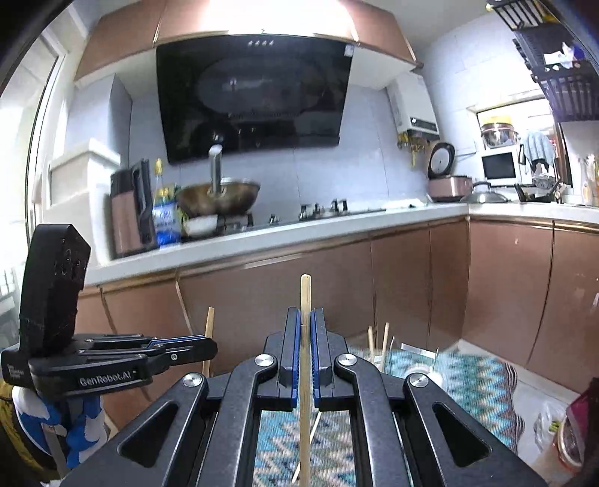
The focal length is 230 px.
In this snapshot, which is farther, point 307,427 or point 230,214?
point 230,214

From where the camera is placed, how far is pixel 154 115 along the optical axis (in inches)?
34.11

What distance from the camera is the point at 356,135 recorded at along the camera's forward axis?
126.8cm

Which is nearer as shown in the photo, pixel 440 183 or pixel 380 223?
pixel 380 223

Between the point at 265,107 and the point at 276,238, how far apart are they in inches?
25.18

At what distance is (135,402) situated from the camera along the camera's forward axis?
0.51m

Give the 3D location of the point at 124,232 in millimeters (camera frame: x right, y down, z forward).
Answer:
(-515, -66, 508)

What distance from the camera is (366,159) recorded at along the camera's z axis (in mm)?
1306

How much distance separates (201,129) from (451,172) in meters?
1.65

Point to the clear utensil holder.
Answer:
(378, 360)

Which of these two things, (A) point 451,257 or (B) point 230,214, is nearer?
(B) point 230,214

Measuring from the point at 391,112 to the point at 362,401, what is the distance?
1.74 m

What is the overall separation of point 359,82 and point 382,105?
23.2cm

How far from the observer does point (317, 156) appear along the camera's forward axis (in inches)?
47.46

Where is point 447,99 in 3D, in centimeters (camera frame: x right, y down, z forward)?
(107.3, -117.8, 119.6)

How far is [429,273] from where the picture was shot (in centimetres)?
82.8

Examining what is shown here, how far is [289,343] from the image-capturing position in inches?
3.52

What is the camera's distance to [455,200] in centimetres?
119.8
